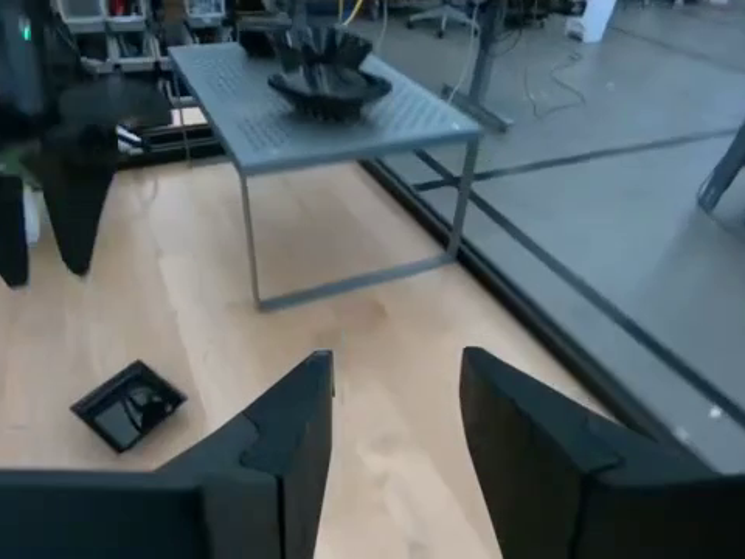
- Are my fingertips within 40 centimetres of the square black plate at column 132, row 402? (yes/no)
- yes
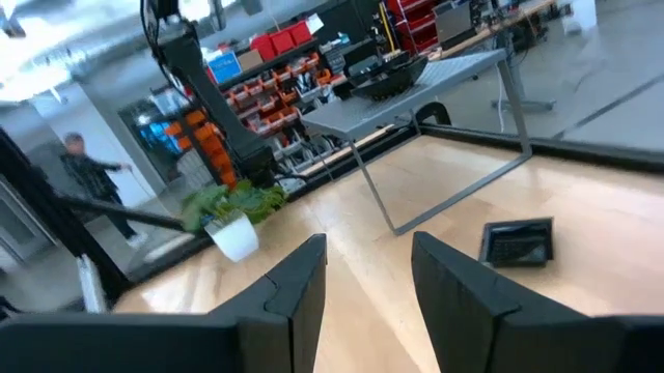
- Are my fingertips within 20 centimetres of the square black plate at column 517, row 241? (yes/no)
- no
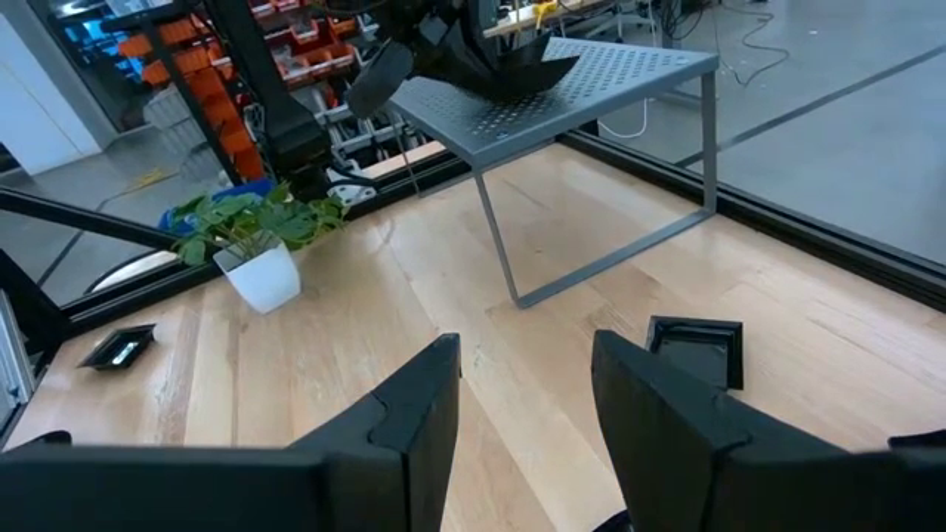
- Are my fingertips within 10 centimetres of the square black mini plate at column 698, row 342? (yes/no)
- no
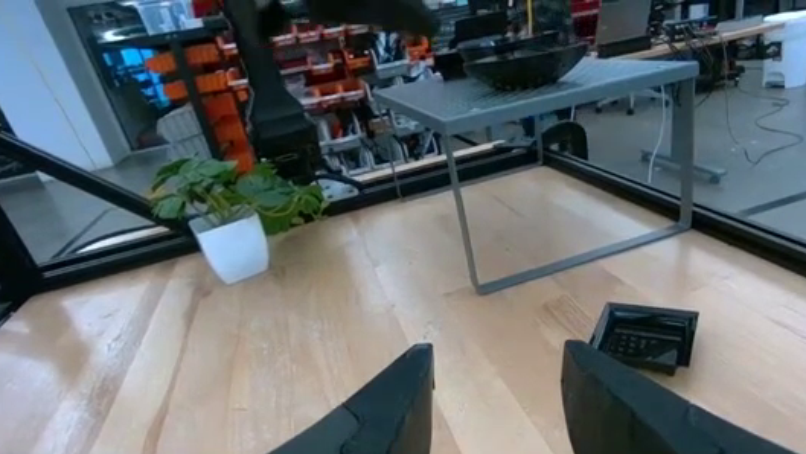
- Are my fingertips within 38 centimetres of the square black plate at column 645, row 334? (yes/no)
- yes
